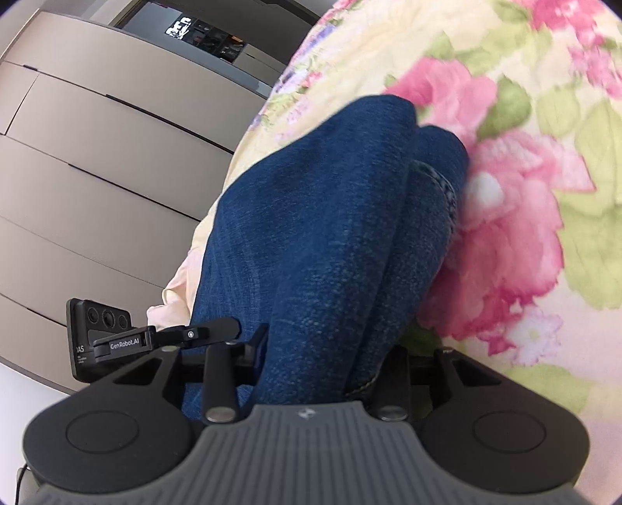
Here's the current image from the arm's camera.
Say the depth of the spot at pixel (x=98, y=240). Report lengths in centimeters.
131.9 cm
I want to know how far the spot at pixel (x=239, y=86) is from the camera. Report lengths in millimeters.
1480 mm
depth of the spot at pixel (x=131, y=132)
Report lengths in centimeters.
127.7 cm
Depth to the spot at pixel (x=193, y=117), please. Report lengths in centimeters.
141.4 cm
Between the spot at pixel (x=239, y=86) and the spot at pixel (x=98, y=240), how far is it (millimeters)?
1212 mm
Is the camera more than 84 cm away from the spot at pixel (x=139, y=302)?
yes
